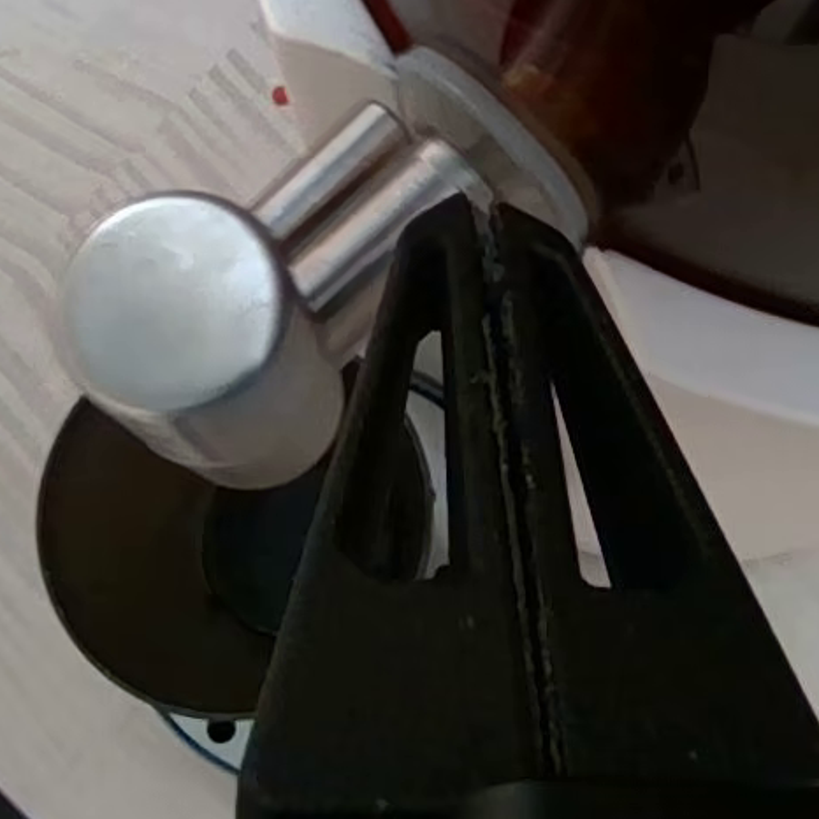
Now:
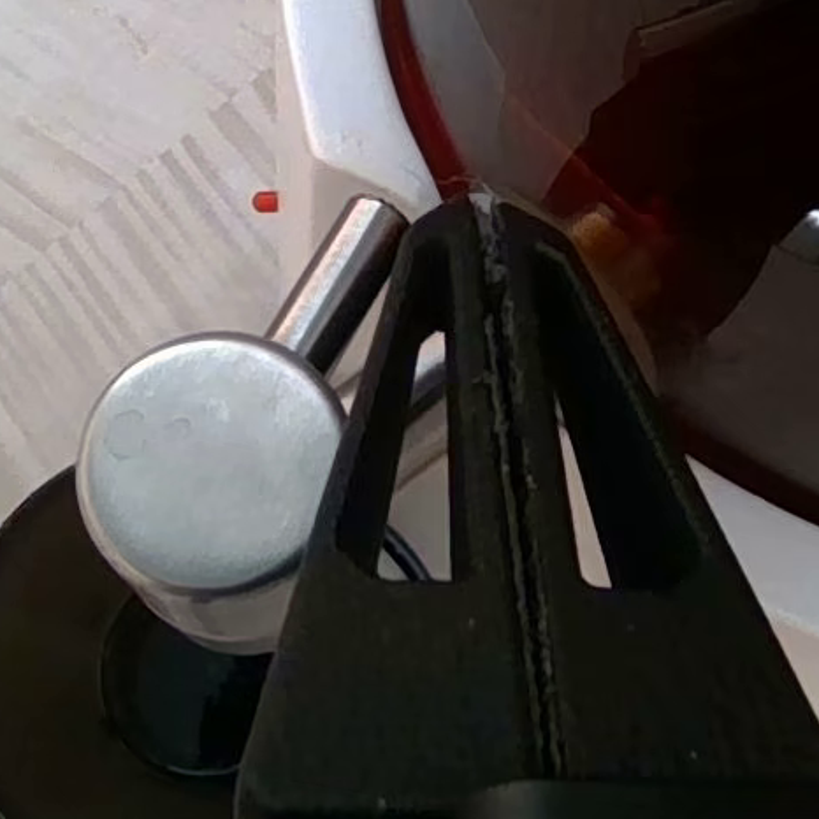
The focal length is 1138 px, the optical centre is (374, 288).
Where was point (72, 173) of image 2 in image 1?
[128, 100]
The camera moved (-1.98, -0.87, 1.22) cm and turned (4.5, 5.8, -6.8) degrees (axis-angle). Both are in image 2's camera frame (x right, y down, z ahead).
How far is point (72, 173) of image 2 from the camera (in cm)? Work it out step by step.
Match in image 1: (128, 100)
Lens distortion: small
Without the rotation = (128, 100) rotated by (-4.5, -5.8, 6.8) degrees = (27, 152)
Shift in x = 27 - 72 = -45 px
Pixels from centre = 27 - 374 = -347 px
Depth = (focal length * move right - pixels from centre * move ahead) / shift = (1138 * (-1.98) - (-347) * 1.22) / (-45) = (-2253.24 - (-423.34)) / (-45) = -1829.9 / (-45) = 40.7 cm
